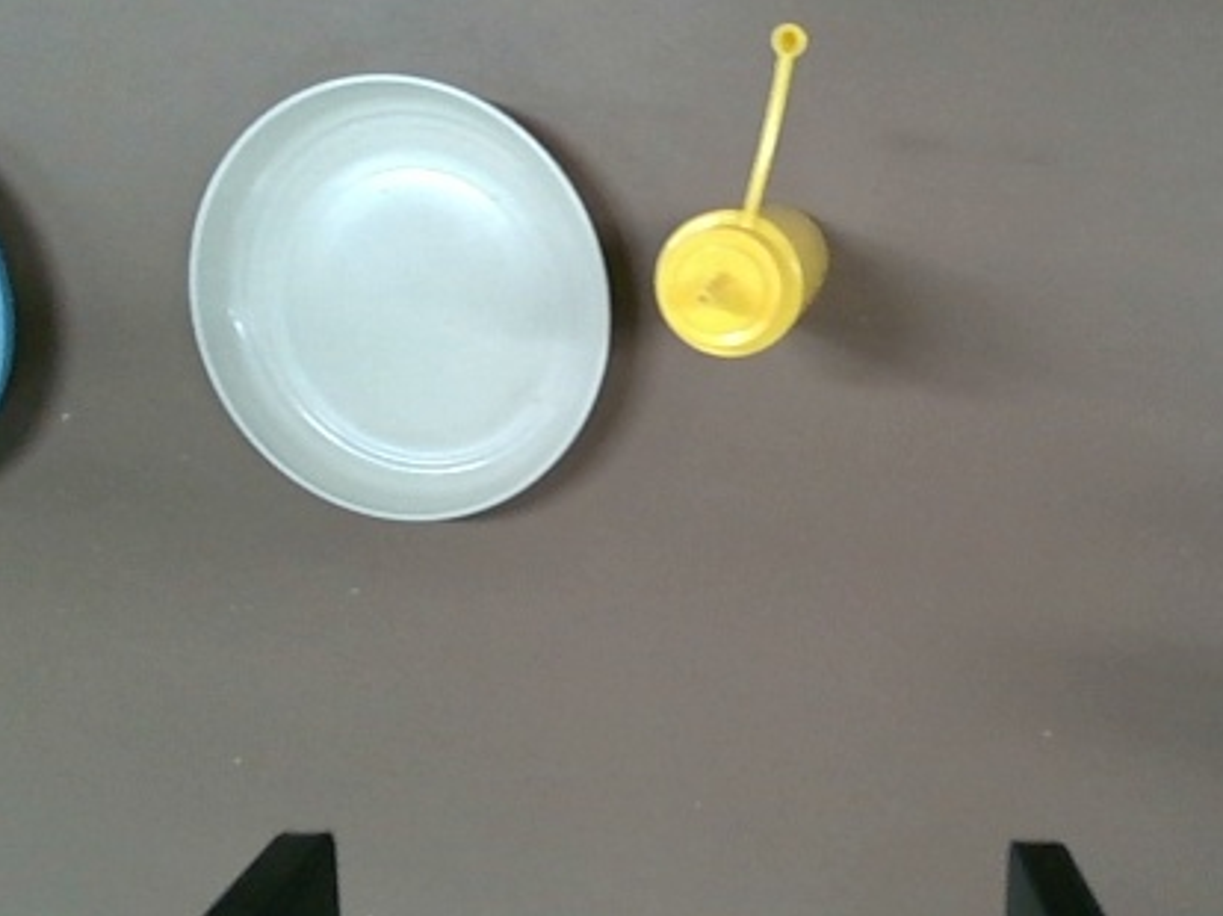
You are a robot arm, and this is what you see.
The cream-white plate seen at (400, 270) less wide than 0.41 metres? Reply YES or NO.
YES
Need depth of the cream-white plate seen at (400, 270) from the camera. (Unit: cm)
52.4 centimetres
